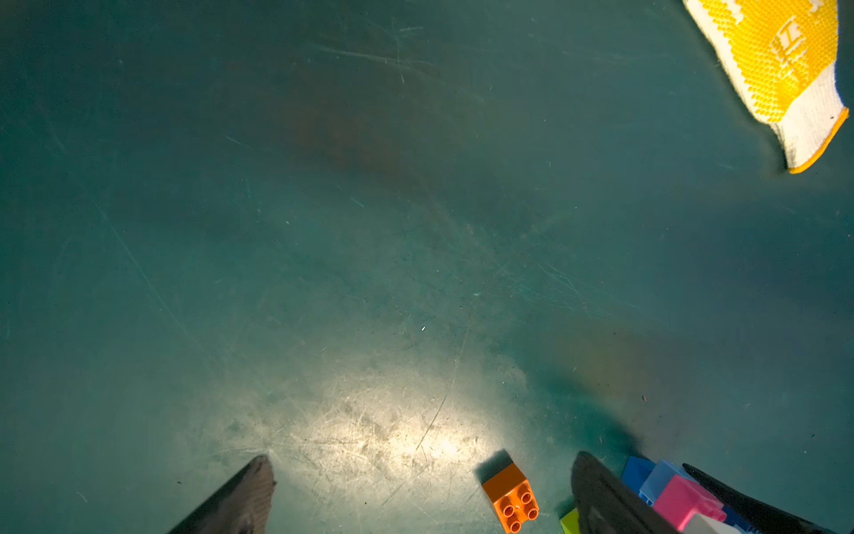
shift to point the fingers at the yellow glove (cm; positive means right and down): (27.9, -14.2)
axial distance tip to the yellow glove (cm): 23.3
